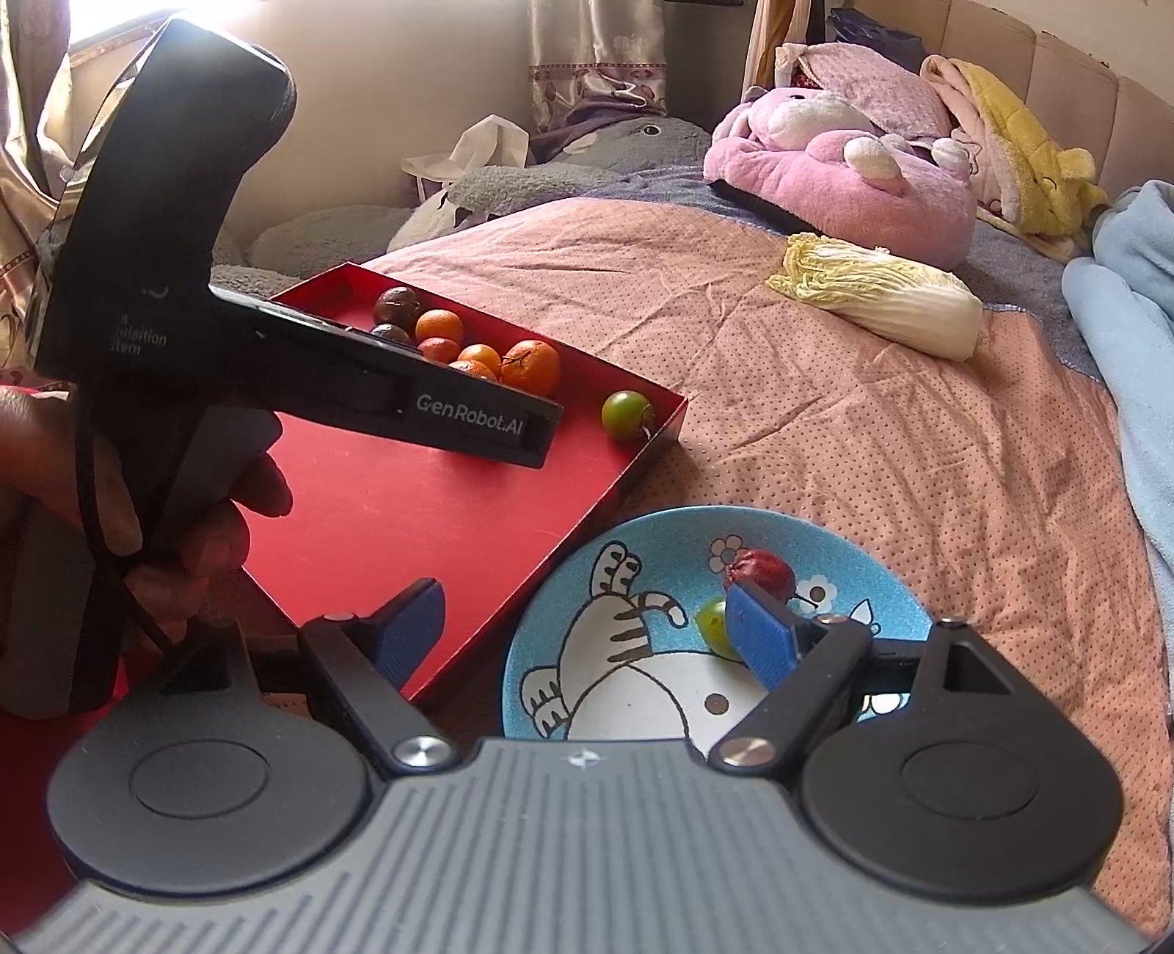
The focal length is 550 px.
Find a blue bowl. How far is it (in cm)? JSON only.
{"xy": [609, 657], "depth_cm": 23.8}
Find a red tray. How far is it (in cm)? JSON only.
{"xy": [385, 514], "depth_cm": 28.5}
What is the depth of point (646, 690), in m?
0.227
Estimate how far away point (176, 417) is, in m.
0.109
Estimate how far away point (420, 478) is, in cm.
30.6
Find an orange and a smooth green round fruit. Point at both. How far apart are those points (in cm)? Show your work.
Orange: pixel (532, 369), depth ≈ 33.9 cm
Smooth green round fruit: pixel (625, 415), depth ≈ 32.1 cm
Offset in the image plane ≈ 6.4 cm
Depth offset = 33.9 - 32.1 = 1.8 cm
Total distance = sqrt(offset in the image plane^2 + depth offset^2) = sqrt(6.4^2 + 1.8^2) = 6.6 cm
